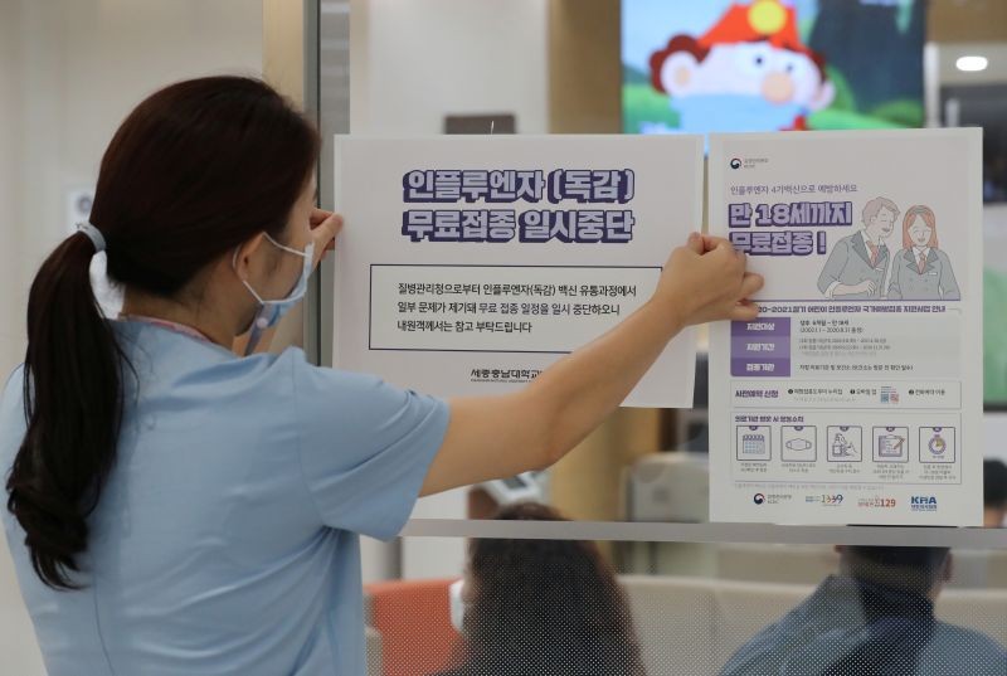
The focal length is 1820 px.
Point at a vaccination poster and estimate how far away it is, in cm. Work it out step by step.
Location: (852, 330)
Endpoints: (845, 523), (856, 134)
Size in pixels = √((856 - 845)² + (523 - 134)²) = 389 px
Real size ≈ 41.2 cm
Depth = focal length · real size / size in pixels = 1820 · 41.2 / 389 = 192.8 cm
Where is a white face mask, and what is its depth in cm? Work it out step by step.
Location: (281, 304)
Endpoints: (248, 350), (309, 242)
Size in pixels = √((309 - 248)² + (350 - 242)²) = 124 px
Real size ≈ 11.6 cm
Depth = focal length · real size / size in pixels = 1820 · 11.6 / 124 = 170.3 cm
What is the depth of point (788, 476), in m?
1.942
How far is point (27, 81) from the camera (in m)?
2.296
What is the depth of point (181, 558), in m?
1.562
